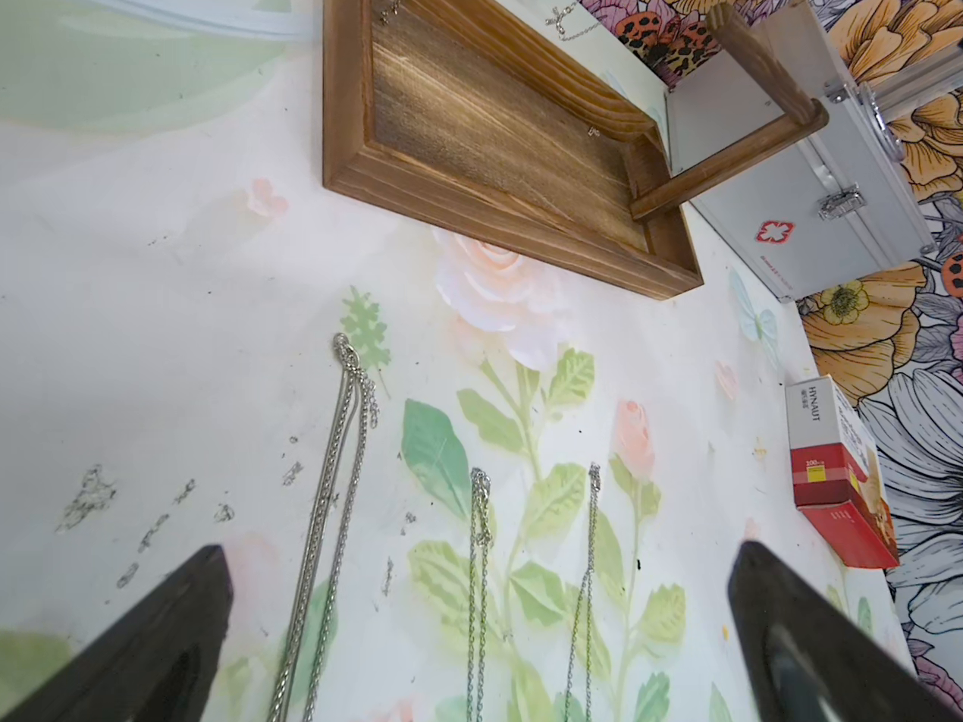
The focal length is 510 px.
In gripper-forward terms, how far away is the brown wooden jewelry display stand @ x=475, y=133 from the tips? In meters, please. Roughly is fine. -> around 0.27 meters
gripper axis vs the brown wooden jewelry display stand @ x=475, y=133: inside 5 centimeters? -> yep
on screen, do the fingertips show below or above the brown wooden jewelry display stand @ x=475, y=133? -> below
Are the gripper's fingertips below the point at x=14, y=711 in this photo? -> nope
